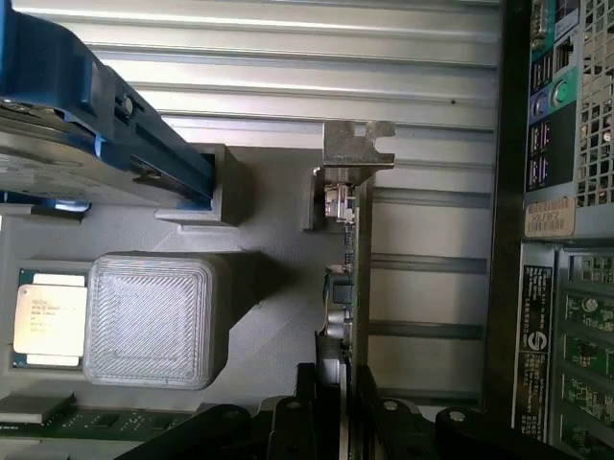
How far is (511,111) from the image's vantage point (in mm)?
206

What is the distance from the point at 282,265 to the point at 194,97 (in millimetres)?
117

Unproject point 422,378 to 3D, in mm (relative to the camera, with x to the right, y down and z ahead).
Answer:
(67, 83, 217)

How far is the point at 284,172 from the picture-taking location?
221mm

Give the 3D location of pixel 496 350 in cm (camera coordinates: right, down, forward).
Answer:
(10.3, 6.3, 20.2)

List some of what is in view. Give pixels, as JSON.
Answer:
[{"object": "gpu", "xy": [350, 288]}, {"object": "gray holder", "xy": [248, 315]}]

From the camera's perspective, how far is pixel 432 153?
224 mm

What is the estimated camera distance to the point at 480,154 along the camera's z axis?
0.732 feet

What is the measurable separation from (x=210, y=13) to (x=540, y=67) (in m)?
0.19

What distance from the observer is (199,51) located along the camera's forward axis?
23.2 cm

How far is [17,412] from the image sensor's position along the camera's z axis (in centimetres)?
19.4

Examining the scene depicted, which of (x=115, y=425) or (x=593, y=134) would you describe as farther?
(x=115, y=425)

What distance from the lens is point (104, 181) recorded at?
0.15 m

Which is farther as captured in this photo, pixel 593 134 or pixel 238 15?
pixel 238 15

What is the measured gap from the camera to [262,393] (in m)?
0.21

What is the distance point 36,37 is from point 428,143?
20.0 cm

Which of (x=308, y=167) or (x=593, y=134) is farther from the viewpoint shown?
(x=308, y=167)

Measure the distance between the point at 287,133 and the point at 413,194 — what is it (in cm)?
8.3
